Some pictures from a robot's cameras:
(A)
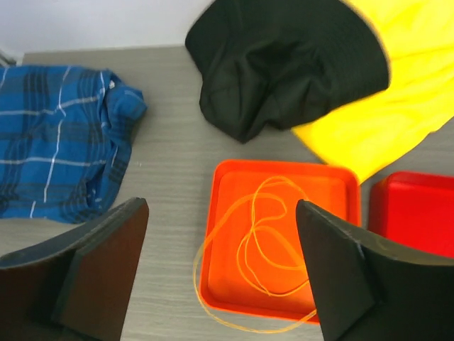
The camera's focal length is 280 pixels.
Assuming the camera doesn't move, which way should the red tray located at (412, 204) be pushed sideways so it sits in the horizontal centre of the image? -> left
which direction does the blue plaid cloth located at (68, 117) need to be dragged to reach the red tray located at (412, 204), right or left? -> right
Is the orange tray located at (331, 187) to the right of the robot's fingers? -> yes
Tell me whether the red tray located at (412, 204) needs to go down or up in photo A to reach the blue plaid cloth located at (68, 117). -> up
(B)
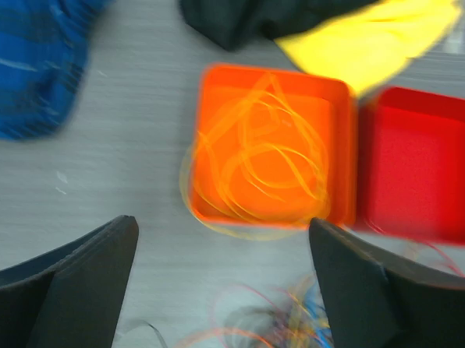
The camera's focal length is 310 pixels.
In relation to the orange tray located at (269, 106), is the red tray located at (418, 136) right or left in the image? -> right
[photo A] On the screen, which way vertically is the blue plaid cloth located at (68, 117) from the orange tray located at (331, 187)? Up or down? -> up
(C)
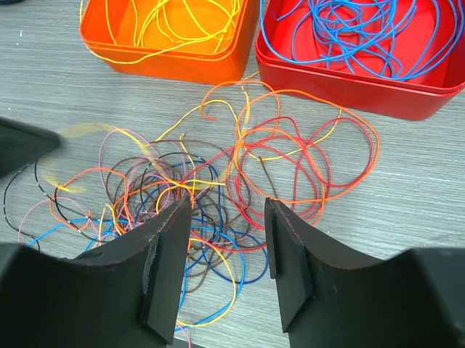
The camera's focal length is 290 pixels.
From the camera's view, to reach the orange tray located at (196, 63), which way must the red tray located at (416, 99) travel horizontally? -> left
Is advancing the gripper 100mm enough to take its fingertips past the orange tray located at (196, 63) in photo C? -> no
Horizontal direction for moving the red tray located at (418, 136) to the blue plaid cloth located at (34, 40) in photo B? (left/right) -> left
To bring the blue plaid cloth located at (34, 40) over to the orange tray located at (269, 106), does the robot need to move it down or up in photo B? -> down
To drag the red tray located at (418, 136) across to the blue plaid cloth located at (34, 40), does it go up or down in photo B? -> up
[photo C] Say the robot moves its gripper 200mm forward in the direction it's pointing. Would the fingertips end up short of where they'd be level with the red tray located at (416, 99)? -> no
